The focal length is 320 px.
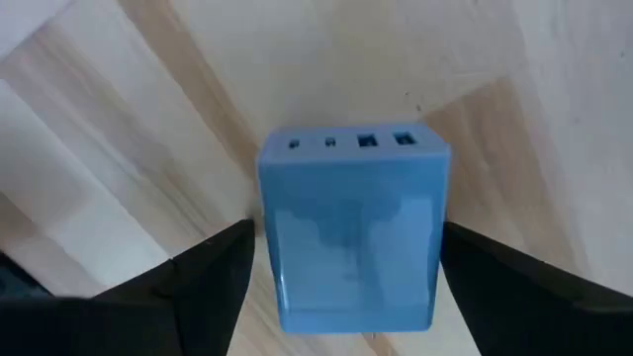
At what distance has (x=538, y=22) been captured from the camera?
78 mm

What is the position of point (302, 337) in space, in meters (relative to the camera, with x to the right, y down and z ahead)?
(-0.006, 0.063, 0.128)

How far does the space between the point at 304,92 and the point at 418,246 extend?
5.0 cm

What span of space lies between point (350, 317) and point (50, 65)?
0.347 ft

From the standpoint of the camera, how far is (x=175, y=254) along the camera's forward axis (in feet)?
0.37

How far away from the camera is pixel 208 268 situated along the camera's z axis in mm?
72

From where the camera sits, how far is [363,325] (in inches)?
3.46

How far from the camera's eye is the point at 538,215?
10.1 cm

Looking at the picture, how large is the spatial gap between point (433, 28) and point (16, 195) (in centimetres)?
13.6

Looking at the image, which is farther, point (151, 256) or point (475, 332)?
point (151, 256)

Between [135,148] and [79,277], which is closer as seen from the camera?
[135,148]

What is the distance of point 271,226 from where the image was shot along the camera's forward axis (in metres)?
0.08

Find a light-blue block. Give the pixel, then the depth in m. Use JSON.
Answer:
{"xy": [351, 232], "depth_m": 0.078}

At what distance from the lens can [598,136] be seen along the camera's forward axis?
0.09m

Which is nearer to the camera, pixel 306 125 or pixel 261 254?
pixel 306 125

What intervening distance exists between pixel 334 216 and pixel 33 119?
92mm

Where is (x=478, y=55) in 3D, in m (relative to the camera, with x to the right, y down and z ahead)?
(0.041, -0.032, 0.082)

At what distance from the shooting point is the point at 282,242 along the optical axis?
0.08 m
